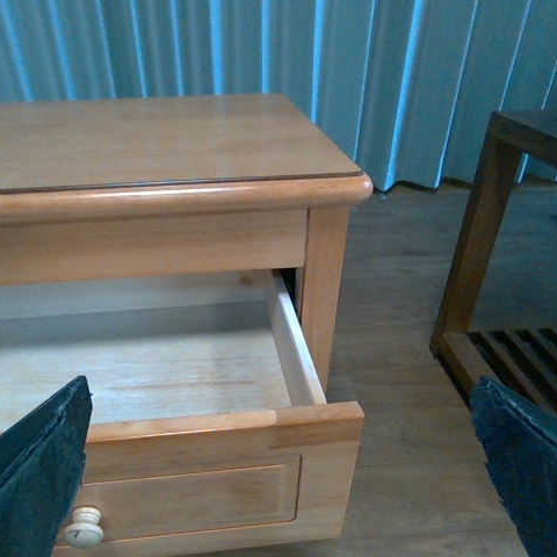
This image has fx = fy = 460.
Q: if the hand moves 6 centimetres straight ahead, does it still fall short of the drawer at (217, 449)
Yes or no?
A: Yes.
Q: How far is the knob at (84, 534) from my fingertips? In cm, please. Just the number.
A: 25.8
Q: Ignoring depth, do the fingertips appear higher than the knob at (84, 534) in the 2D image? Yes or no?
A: Yes.
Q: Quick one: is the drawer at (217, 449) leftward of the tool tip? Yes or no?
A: Yes.
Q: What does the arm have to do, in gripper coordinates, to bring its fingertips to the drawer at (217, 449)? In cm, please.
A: left 2.0 / down 16.7 / forward 12.4
